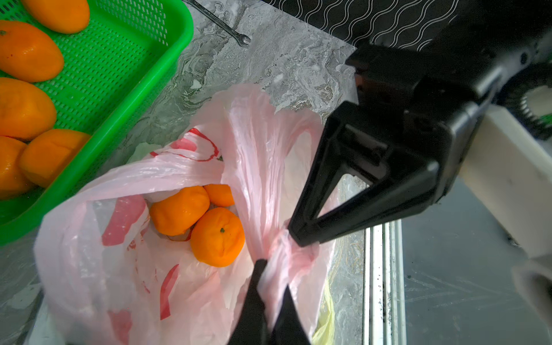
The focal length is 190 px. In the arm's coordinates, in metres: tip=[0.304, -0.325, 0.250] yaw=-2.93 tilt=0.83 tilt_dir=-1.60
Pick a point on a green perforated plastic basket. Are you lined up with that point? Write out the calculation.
Green perforated plastic basket: pixel (121, 56)
Going straight down, the gripper lands at: (236, 247)
Offset right in the image ≈ -0.218 m
Offset up in the image ≈ 0.298 m
Image right, in the arm's axes = (cos(yaw), sin(yaw)) = (cos(-2.93), sin(-2.93)) = (-0.978, -0.210)
Image up, in the arm's axes = (-sin(yaw), cos(yaw)) = (0.210, -0.978)
Move = offset right · image right + offset up · image up = -0.218 · (-0.978, -0.210) + 0.298 · (0.210, -0.978) = (0.276, -0.246) m
New position = tip + move = (0.304, -0.325) + (0.276, -0.246) = (0.580, -0.571) m
Length of the move = √(0.276² + (-0.246)²) = 0.370 m
Lined up (within 0.02 m)? 0.370 ≥ 0.02, so no
